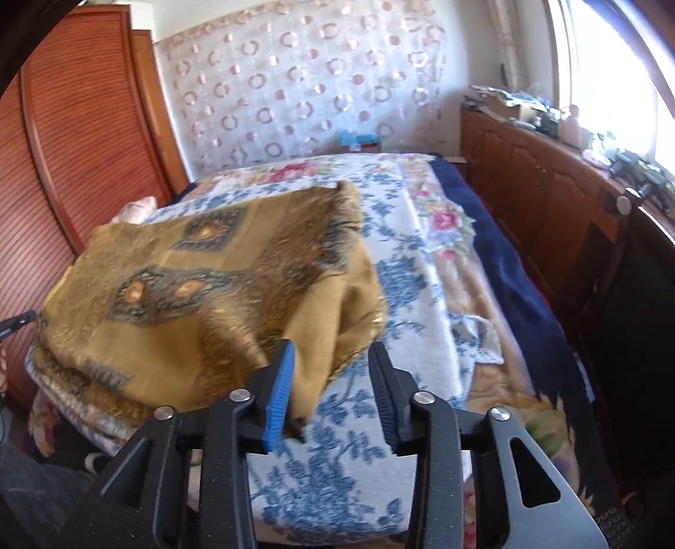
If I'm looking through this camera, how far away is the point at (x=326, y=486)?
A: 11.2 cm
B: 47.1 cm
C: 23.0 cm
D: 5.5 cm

A: 11.2 cm

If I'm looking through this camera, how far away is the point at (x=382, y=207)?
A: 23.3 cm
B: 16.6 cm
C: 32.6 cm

C: 32.6 cm

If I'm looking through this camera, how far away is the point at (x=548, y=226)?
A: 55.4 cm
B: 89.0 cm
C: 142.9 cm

B: 89.0 cm

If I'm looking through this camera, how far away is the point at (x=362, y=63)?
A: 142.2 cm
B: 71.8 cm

A: 142.2 cm

